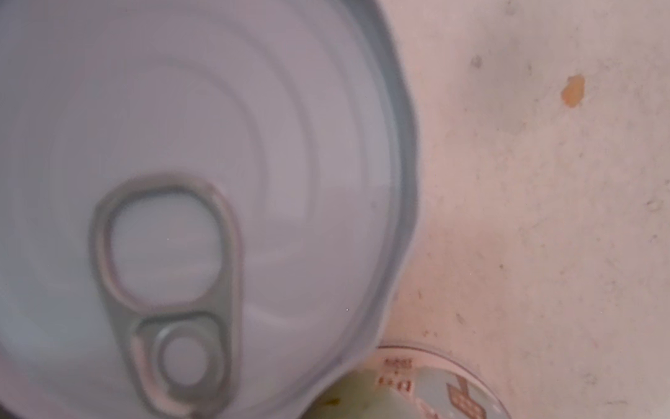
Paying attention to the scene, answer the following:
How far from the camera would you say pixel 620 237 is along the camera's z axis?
104mm

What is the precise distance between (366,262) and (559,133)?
0.081 meters

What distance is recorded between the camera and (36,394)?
6.3cm

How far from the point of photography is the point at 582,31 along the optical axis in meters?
0.110

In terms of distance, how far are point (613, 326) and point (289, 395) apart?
0.306ft

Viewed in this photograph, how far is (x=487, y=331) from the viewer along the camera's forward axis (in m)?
0.108

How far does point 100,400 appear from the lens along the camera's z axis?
6.2 cm

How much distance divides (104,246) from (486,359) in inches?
3.66

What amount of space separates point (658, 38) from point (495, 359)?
90mm

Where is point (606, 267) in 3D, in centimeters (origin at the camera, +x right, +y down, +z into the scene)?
(7.3, 1.5, 10.4)

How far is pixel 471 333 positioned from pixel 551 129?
56 mm

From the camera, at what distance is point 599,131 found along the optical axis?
10.7 centimetres

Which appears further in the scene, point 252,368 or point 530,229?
point 530,229

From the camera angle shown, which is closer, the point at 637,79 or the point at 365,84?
the point at 365,84

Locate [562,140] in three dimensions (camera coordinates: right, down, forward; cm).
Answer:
(6.1, -1.7, 10.9)

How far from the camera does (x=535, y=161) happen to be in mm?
110

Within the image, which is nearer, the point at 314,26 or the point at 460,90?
the point at 314,26

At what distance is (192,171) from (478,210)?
7.7 centimetres

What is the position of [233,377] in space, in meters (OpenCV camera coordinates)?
(-0.014, 0.022, 0.058)

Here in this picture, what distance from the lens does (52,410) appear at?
0.204 ft

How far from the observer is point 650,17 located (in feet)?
0.353
